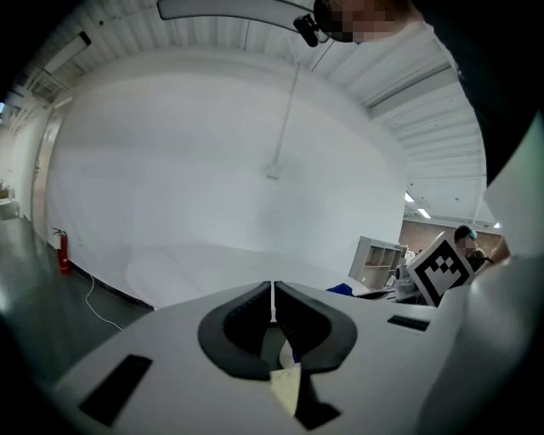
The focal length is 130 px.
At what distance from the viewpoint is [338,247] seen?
3.454 feet

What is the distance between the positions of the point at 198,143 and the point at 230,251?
0.777 m

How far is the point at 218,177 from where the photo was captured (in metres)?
0.779

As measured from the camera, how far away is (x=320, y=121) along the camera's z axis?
0.892 m

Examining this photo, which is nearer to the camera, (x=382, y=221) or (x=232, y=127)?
(x=232, y=127)

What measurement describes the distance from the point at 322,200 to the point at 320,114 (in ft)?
2.483

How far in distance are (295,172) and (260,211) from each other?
0.380 m

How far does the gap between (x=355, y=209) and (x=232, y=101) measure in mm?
1353

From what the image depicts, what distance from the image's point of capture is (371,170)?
41.97 inches

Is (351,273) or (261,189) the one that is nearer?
(261,189)

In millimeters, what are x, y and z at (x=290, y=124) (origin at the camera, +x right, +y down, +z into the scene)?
(143, -714, 840)

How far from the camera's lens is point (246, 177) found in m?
0.821

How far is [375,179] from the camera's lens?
3.575ft

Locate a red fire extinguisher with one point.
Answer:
(64, 252)

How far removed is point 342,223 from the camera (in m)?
1.033

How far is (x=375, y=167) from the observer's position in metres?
1.080

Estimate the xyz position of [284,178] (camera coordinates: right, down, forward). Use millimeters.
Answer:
(91, -279, 878)

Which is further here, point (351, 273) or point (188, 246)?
point (351, 273)
